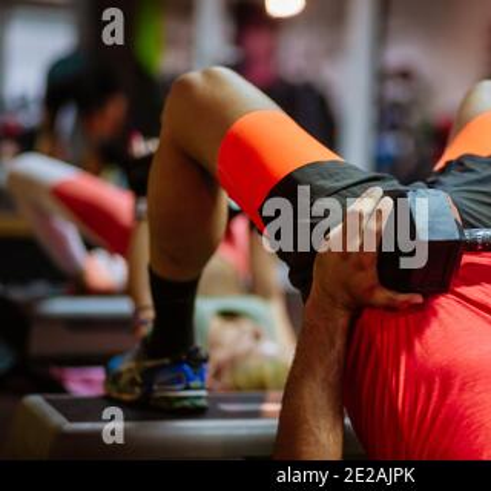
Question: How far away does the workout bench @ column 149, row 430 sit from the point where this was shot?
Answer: 10.2 ft.

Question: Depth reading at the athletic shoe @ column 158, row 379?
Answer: 10.5 ft.

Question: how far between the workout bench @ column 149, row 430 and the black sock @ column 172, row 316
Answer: 0.7 ft.

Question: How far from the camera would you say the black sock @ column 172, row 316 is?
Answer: 10.3 ft.

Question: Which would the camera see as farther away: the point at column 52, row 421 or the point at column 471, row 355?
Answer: The point at column 52, row 421.

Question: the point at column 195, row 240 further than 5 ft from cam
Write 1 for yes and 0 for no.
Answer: 1

